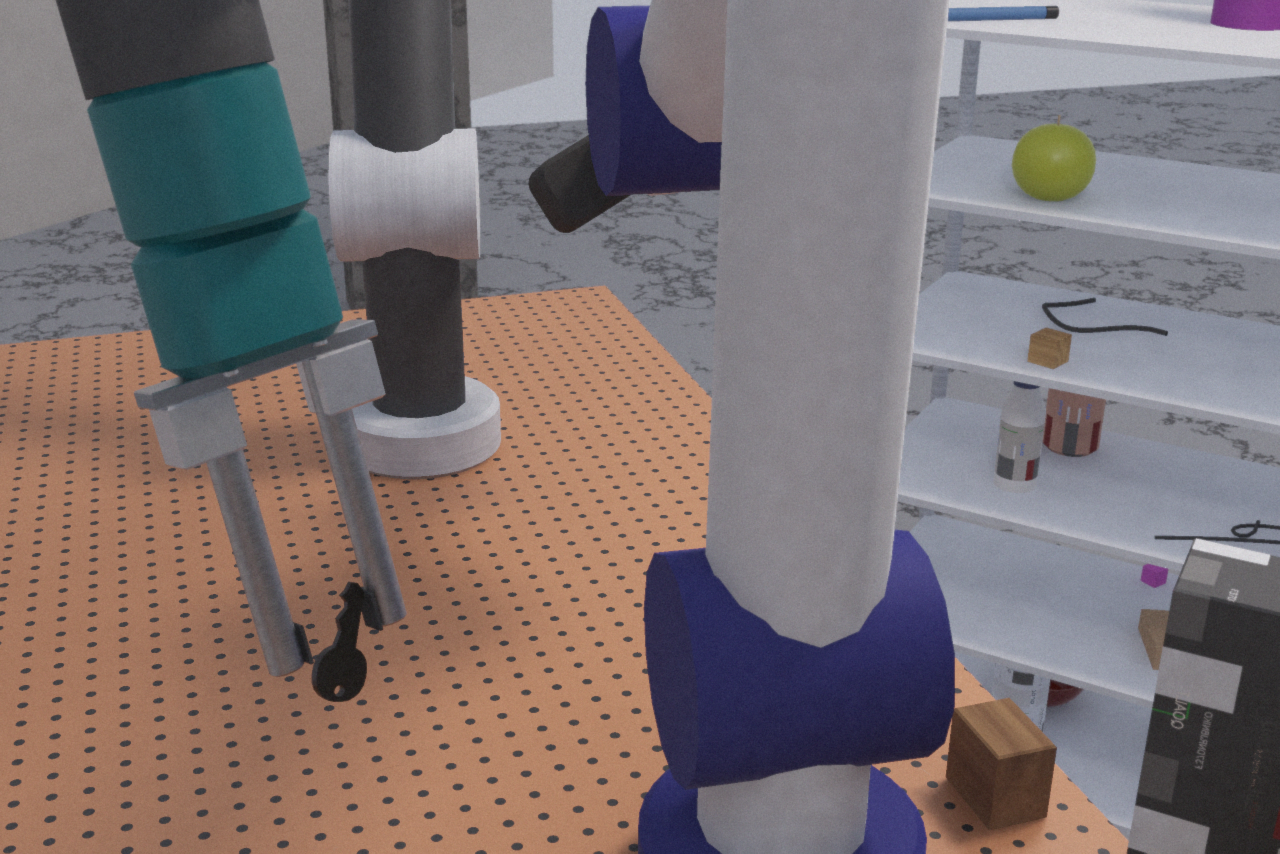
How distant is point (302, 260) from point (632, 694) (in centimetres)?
32.3

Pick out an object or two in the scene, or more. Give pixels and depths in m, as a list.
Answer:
- key (343, 653): 0.536 m

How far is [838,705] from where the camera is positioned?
0.53 meters

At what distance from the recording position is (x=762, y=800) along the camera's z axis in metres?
0.56

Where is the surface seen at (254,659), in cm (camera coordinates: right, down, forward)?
(-19.8, 11.9, 76.3)

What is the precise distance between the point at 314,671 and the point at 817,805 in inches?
7.55

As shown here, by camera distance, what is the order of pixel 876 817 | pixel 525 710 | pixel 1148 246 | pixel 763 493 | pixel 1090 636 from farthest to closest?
pixel 1148 246
pixel 1090 636
pixel 525 710
pixel 876 817
pixel 763 493

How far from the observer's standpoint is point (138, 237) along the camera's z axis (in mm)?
474

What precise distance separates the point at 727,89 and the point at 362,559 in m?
0.21

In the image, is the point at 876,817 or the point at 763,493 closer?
the point at 763,493

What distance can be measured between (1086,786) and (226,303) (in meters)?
1.52

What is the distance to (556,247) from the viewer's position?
12.282ft

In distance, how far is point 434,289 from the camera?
0.93 m

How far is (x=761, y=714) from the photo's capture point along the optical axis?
520mm

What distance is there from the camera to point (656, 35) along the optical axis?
628 millimetres

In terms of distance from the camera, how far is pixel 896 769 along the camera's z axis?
0.68 m

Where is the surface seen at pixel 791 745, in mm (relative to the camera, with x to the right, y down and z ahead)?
(54, 114, 530)

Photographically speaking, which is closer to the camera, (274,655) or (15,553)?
(274,655)
